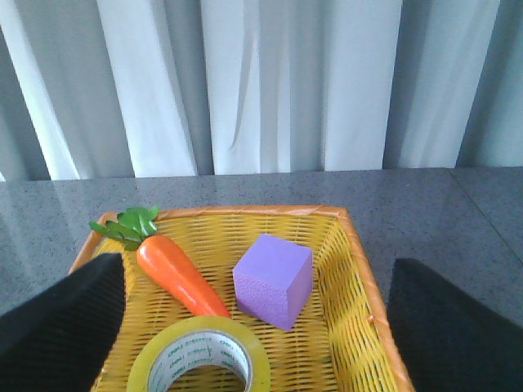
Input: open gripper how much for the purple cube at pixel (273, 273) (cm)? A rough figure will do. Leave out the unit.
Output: 8
